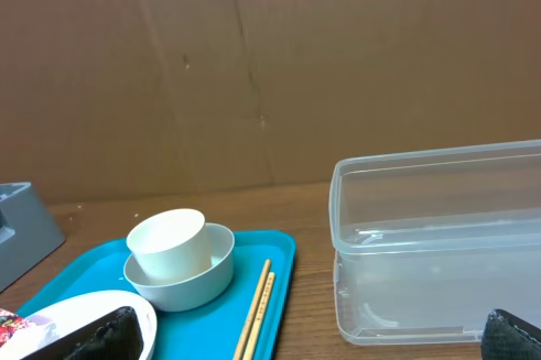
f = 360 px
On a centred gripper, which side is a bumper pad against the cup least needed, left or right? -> right
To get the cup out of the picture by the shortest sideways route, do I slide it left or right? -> left
